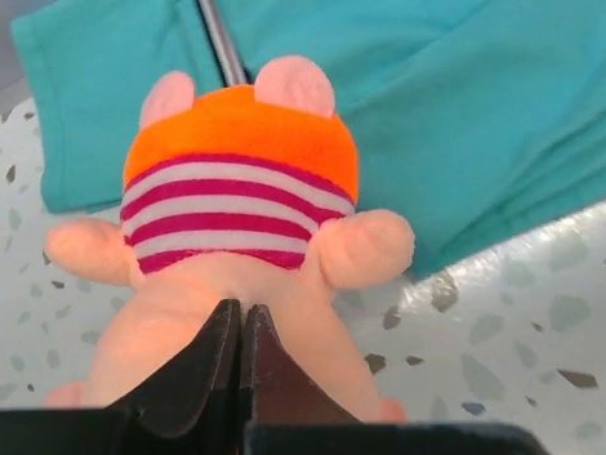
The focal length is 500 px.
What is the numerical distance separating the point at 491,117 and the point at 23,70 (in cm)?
32.9

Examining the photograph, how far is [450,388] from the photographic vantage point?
10.75 inches

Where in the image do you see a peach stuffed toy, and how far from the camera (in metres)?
(239, 195), 0.162 metres

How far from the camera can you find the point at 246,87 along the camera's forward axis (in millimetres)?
177

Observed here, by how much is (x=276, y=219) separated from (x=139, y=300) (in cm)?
5.0

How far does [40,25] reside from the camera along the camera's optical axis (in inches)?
13.22

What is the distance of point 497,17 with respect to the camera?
0.255 meters

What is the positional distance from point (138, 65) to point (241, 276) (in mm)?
242

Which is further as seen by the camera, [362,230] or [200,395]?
[362,230]

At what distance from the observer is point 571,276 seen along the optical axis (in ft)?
0.897

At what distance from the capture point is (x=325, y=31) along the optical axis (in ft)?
0.919

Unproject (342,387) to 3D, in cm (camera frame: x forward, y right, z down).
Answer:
(14.6, 1.1, 4.6)

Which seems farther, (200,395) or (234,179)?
(234,179)

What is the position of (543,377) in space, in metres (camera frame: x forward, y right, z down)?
(0.267, 0.125, 0.078)

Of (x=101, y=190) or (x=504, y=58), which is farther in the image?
(x=101, y=190)

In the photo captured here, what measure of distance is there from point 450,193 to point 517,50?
7.8 cm

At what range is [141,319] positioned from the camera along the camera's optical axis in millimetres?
148

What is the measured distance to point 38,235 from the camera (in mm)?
337
